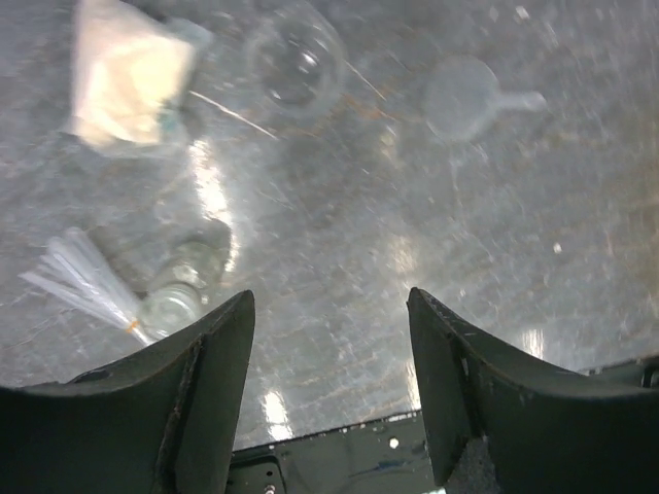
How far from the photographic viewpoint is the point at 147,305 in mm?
253

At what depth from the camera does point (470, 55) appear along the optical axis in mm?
309

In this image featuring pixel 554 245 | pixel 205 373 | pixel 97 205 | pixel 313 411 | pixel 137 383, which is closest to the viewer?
pixel 137 383

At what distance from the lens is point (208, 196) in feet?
1.043

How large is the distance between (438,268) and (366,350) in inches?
4.07

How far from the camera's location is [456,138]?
32.9 cm

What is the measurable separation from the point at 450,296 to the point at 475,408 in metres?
0.308

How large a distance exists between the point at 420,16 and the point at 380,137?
0.091 m

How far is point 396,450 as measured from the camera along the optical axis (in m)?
0.428

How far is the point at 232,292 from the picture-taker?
13.66 inches

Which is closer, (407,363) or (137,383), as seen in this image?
(137,383)

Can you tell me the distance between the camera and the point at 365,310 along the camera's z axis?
0.370m

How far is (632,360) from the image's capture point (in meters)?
0.435

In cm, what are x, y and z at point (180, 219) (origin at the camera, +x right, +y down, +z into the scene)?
(-12.3, -2.3, 32.1)

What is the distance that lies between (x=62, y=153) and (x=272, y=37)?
0.176 meters

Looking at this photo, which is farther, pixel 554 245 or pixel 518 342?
pixel 518 342

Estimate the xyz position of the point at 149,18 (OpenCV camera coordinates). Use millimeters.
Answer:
(-116, -144, 250)

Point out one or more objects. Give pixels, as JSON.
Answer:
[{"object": "clear funnel", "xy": [469, 98]}, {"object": "small clear beaker", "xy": [296, 62]}]
